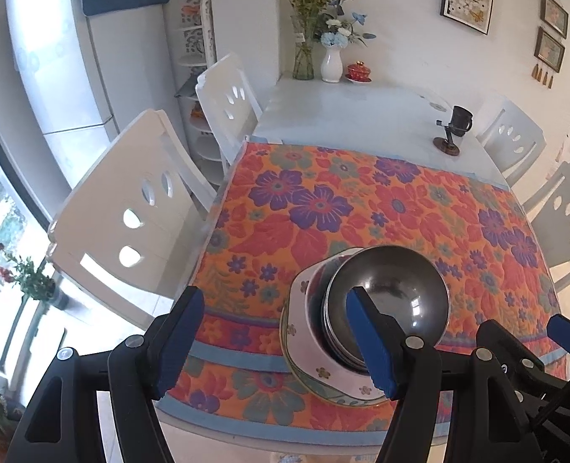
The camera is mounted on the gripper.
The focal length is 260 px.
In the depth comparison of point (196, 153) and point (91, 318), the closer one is point (91, 318).
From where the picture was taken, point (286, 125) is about 65.8 cm away.
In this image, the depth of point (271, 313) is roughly 32.6 cm.
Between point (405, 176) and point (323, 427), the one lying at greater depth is point (405, 176).
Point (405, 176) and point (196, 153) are 120.8 cm apart.
